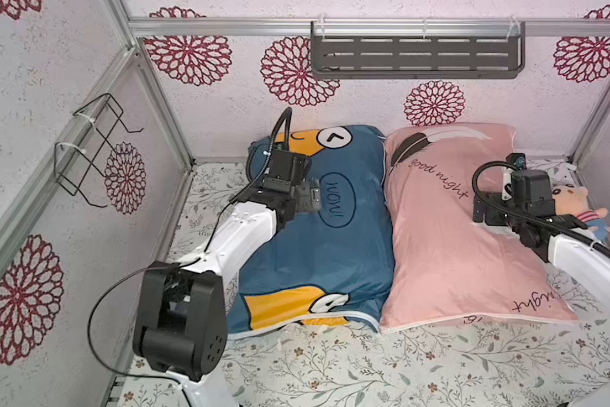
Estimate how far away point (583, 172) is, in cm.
127.7
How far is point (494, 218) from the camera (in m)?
0.832
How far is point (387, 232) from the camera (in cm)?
98.5
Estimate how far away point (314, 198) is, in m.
0.877
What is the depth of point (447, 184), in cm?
98.0
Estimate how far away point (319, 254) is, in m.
0.931
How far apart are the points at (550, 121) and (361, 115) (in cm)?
54.9
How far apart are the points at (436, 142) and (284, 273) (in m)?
0.517
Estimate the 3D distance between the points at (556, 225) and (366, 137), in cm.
66.6
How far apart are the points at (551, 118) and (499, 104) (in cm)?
16.7
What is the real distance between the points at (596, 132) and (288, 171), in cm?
92.4
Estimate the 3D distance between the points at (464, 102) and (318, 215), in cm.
51.6
